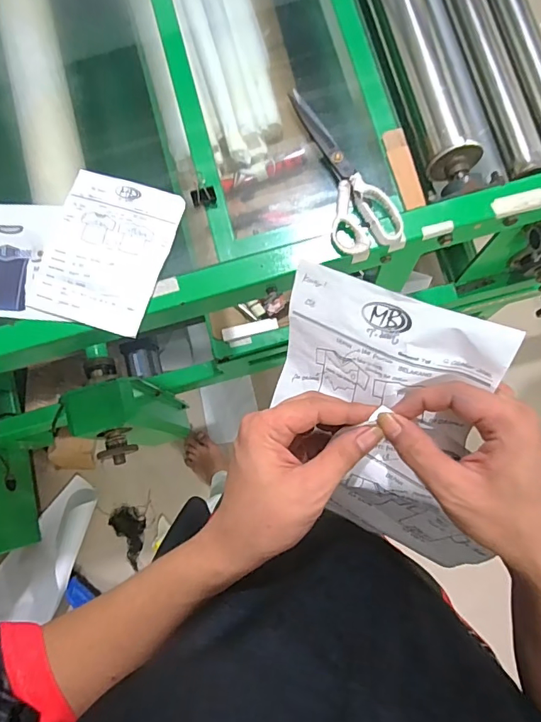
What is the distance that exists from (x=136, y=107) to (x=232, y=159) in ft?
2.175

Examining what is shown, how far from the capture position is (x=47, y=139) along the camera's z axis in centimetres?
102.9

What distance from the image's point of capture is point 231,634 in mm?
263

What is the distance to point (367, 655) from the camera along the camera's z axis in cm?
26.0

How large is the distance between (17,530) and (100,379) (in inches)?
23.04

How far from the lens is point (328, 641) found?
0.265 meters

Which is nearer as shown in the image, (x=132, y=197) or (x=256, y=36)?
(x=132, y=197)

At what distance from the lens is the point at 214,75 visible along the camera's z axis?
1011 millimetres

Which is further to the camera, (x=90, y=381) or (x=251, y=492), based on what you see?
(x=90, y=381)

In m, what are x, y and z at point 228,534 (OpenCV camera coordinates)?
(-0.027, 0.110, 0.287)

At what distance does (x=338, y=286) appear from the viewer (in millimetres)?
328

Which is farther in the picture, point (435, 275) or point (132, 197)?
point (435, 275)

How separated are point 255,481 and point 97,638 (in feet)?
0.499

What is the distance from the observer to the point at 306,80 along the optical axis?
1080mm

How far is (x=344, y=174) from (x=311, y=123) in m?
0.077

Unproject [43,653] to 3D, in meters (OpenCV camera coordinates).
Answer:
(-0.153, 0.198, 0.302)

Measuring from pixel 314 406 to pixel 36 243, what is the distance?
0.530 meters

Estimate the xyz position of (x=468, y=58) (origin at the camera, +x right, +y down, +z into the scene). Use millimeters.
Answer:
(296, -448, 732)

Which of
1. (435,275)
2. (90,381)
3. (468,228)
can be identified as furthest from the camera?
(435,275)

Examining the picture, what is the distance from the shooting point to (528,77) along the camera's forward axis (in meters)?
0.710

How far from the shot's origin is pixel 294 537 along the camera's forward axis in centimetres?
28.3

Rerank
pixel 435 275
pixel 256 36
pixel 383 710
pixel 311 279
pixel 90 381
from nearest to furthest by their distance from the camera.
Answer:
pixel 383 710 < pixel 311 279 < pixel 90 381 < pixel 256 36 < pixel 435 275

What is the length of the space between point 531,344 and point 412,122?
94.9cm
